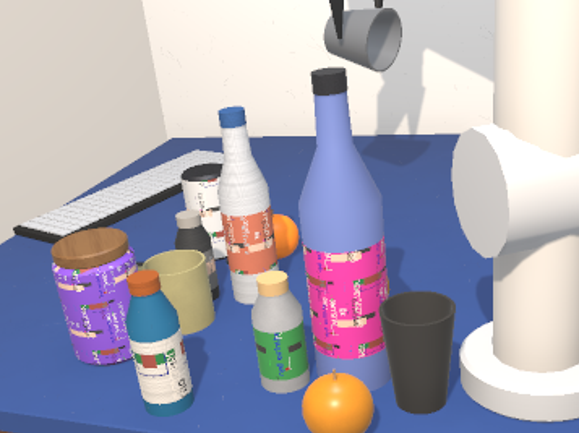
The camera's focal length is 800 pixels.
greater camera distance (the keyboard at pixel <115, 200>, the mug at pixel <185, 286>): The keyboard.
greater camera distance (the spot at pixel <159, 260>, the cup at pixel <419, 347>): The spot at pixel <159, 260>.
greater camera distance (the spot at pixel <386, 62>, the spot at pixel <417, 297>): The spot at pixel <386, 62>.
